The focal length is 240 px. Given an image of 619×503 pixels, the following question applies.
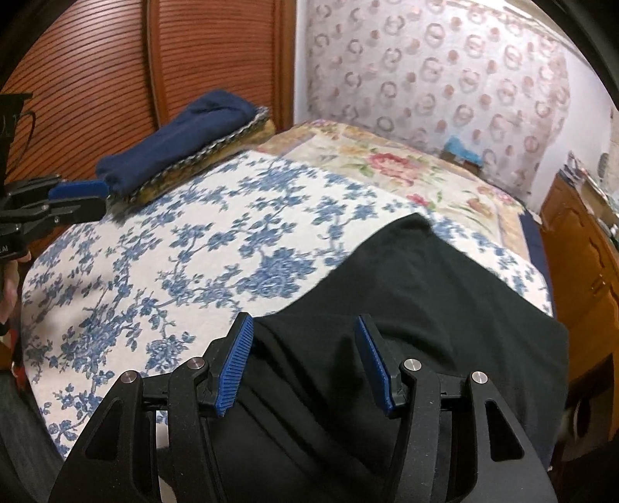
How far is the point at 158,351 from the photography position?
0.502ft

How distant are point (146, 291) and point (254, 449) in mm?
170

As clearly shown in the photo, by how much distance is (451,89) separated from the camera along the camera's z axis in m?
1.220

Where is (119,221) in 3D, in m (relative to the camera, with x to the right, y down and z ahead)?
(-0.262, -0.050, 0.262)

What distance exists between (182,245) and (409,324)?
0.228m

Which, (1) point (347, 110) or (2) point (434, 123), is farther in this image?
(1) point (347, 110)

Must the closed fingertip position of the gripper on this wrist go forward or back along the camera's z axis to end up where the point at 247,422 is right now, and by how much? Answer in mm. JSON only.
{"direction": "back", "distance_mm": 20}

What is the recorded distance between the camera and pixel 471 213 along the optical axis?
0.785 meters

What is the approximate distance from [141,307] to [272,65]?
131.8cm

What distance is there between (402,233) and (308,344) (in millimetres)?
137

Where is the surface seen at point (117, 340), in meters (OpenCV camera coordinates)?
(-0.164, 0.074, 0.152)

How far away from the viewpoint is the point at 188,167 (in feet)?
1.015

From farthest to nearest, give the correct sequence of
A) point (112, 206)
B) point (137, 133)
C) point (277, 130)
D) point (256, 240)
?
1. point (277, 130)
2. point (137, 133)
3. point (112, 206)
4. point (256, 240)

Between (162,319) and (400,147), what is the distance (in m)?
1.387

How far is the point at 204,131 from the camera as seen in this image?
0.305 meters

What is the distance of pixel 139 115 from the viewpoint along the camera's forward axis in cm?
59.3

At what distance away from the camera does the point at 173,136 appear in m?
0.289

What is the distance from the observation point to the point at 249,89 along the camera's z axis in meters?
0.935

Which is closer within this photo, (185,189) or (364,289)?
(364,289)

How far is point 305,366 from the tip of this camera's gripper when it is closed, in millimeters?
26

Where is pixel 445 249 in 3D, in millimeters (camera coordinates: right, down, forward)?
(152, -8, 223)

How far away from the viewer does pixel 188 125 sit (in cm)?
31.0

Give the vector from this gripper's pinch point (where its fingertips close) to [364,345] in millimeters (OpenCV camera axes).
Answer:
(24, 1, -35)

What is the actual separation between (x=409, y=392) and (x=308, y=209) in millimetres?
240

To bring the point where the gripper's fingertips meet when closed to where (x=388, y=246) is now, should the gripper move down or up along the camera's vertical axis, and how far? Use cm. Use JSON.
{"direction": "up", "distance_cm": 4.5}

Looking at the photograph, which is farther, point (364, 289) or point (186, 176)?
point (186, 176)

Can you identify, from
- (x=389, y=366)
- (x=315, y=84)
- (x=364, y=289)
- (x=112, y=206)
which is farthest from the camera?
(x=315, y=84)
